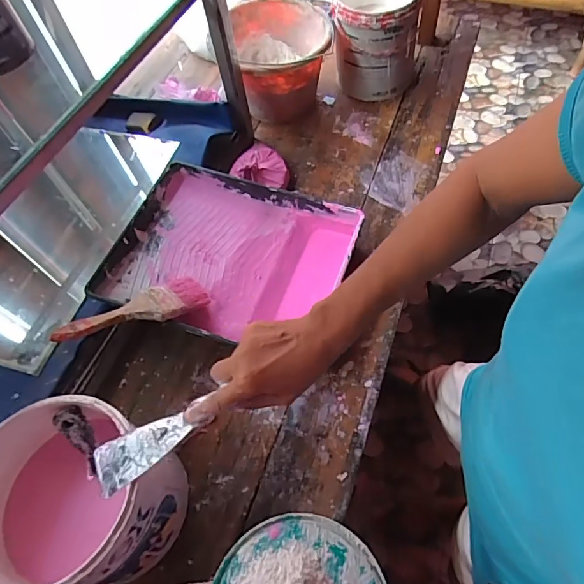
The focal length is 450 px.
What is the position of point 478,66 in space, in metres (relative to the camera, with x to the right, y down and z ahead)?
(0.952, -1.152, 2.170)

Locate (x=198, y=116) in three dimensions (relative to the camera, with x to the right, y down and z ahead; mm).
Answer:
(-187, -354, 891)

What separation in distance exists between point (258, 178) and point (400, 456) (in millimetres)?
889

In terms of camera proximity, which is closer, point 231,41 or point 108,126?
point 231,41

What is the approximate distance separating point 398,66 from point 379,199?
1.062 feet

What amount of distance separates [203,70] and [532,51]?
1945mm

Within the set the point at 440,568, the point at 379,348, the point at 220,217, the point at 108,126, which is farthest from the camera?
the point at 440,568

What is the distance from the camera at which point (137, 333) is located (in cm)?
73.5

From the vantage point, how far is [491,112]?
1.989 metres

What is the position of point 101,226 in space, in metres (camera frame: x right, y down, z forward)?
(-0.539, -0.188, 1.291)

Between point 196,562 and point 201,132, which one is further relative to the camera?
point 201,132

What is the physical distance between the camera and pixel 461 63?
989 millimetres

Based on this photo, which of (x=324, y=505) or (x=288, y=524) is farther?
(x=324, y=505)

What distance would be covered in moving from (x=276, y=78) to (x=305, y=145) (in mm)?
151

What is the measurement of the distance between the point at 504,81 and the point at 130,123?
6.452ft

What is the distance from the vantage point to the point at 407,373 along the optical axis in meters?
1.334

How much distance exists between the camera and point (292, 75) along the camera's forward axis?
82.6 cm

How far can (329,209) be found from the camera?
0.731m

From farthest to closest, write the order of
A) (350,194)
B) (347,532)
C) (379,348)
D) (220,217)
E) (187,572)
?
(350,194) → (220,217) → (379,348) → (187,572) → (347,532)

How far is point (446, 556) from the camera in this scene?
1.158 m

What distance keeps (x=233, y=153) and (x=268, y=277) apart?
351mm

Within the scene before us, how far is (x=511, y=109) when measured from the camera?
1.967 m

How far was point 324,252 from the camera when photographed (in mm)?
753
